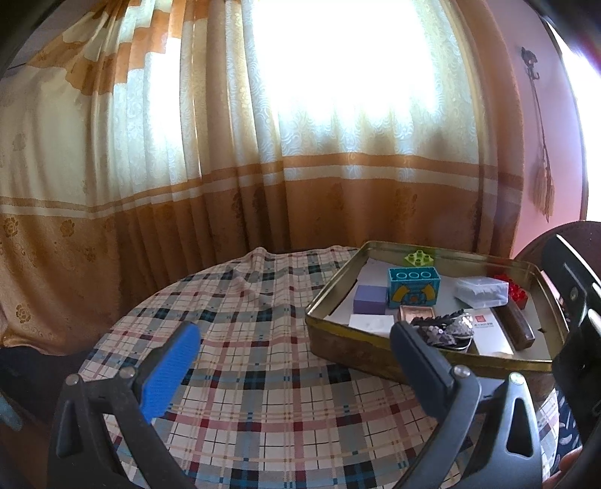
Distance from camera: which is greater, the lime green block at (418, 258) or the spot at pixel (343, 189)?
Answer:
The spot at pixel (343, 189)
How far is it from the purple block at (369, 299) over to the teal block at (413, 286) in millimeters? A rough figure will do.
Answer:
About 55 millimeters
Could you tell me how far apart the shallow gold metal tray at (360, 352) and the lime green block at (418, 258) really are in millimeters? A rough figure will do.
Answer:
About 166 millimeters
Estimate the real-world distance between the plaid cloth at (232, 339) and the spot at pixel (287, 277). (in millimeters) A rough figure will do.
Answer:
About 150 millimeters
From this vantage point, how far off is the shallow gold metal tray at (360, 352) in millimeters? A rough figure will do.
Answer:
About 187 millimeters
